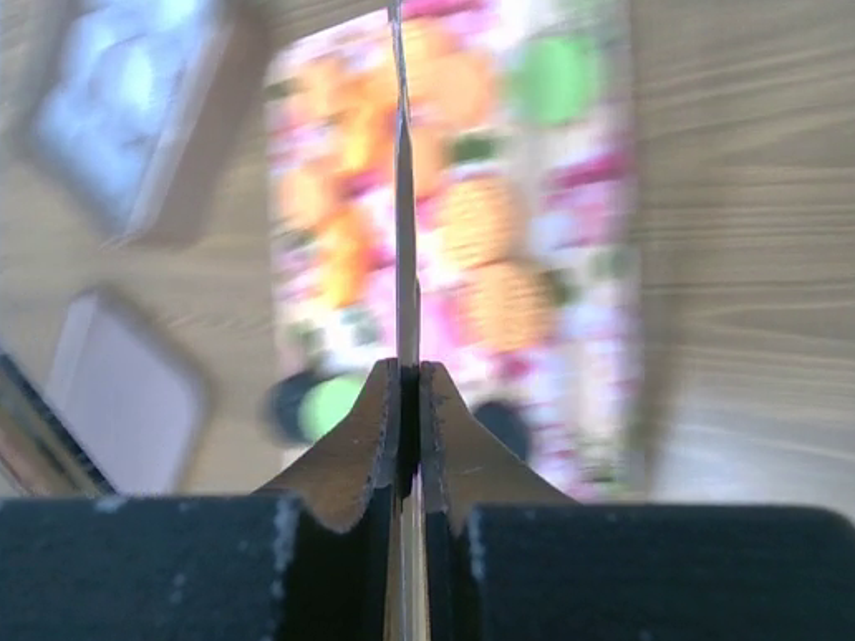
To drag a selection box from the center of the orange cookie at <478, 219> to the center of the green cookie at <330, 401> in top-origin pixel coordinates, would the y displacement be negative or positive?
positive

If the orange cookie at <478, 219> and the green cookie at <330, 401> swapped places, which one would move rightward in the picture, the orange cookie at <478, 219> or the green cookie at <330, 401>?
the green cookie

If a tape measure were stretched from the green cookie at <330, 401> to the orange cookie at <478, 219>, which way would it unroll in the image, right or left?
right

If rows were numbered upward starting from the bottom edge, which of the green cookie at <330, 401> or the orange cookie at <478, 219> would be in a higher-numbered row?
the orange cookie

